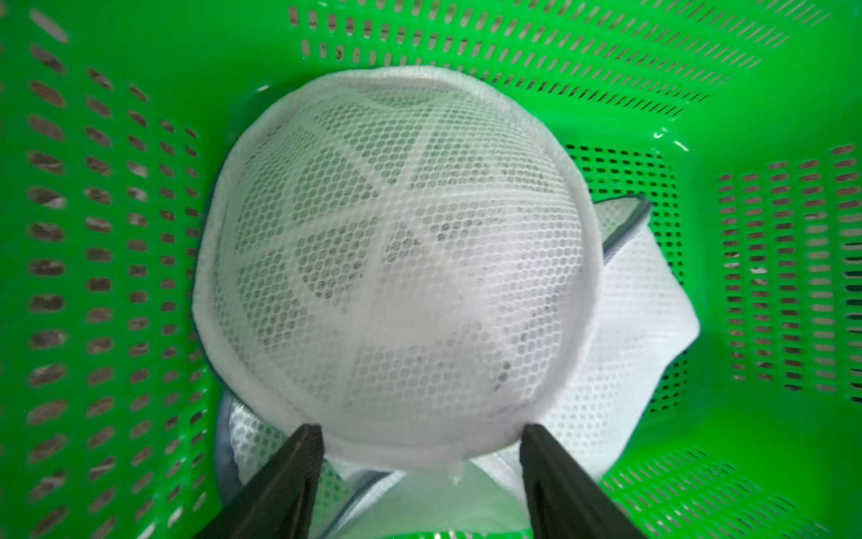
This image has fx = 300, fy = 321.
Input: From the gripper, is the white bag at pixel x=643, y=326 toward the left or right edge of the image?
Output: Right
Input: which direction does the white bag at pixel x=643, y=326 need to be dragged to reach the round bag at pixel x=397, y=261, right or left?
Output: Left
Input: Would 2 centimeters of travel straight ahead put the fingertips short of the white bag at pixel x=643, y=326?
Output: Yes
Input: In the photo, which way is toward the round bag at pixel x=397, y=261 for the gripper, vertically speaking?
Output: Up
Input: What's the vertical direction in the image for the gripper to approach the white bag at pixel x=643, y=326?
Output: Up
